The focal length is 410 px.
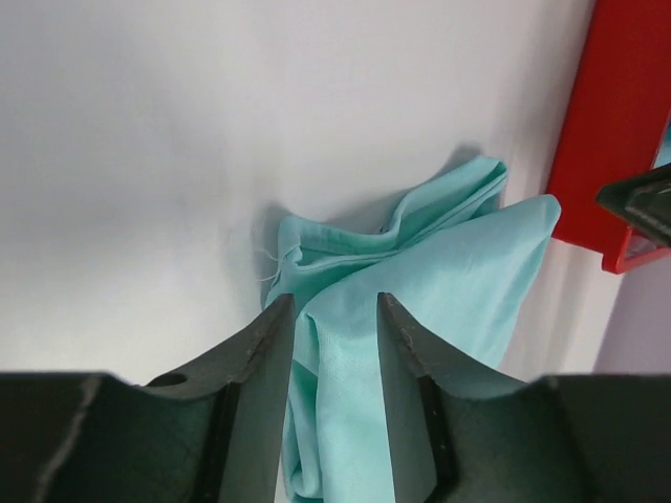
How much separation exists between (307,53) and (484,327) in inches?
8.77

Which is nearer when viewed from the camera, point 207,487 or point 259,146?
point 207,487

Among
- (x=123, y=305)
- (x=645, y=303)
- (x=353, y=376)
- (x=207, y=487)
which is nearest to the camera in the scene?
(x=207, y=487)

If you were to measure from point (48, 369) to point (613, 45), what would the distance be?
1.416ft

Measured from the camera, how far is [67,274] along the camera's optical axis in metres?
0.15

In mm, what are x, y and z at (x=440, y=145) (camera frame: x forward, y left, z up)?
(259, -66, 65)

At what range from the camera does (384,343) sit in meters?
0.13

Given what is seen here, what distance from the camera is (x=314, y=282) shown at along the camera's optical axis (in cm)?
20.5

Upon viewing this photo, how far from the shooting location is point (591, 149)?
347 mm

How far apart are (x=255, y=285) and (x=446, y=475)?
0.484ft

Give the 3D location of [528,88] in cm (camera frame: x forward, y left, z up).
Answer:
(31.0, -14.7, 12.1)

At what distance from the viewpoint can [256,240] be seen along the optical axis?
0.629 ft

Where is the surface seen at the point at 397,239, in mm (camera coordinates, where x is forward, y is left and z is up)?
(247, -37, 5)

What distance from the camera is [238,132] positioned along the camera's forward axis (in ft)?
0.57

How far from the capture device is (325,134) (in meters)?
0.20

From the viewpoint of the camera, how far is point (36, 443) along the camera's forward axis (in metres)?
0.03

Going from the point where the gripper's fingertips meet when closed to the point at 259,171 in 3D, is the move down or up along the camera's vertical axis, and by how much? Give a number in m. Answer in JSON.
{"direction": "up", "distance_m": 0.052}

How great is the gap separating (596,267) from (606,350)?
0.32m

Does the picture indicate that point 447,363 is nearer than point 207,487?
No

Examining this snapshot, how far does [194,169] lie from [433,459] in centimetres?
14.1

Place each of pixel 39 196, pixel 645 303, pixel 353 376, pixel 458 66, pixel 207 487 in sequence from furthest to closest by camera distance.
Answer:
pixel 645 303, pixel 458 66, pixel 353 376, pixel 39 196, pixel 207 487

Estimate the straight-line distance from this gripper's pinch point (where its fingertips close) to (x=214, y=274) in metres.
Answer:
0.06

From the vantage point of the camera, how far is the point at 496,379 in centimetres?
7.4

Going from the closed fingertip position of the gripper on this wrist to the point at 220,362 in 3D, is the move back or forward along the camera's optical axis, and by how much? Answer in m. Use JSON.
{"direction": "back", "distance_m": 0.064}

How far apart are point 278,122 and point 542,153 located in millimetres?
265

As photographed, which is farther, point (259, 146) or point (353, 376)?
point (353, 376)

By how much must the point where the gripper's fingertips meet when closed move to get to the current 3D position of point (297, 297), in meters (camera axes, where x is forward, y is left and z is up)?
(0.051, 0.017, -0.006)
